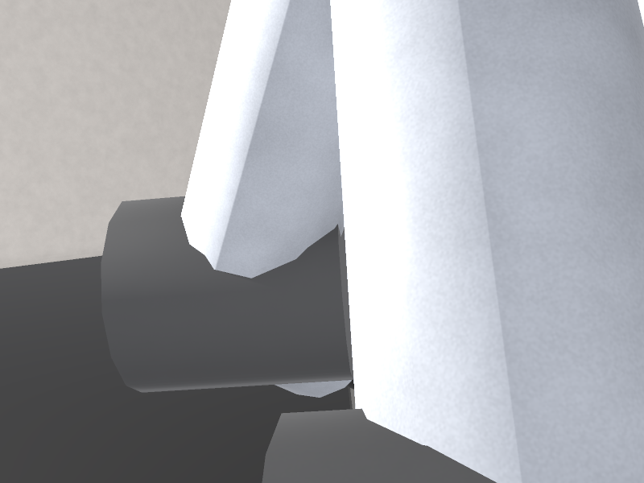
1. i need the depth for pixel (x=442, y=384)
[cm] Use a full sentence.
Along the camera's viewing axis, pixel (x=442, y=384) is 11.7 cm out.
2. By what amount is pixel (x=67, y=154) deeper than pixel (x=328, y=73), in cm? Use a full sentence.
The depth of pixel (x=67, y=154) exceeds that of pixel (x=328, y=73) by 338.6 cm.
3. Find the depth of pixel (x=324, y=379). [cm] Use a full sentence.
The depth of pixel (x=324, y=379) is 31.9 cm.
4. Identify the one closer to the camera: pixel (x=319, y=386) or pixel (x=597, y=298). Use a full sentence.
The nearer to the camera, of pixel (x=319, y=386) and pixel (x=597, y=298), is pixel (x=597, y=298).
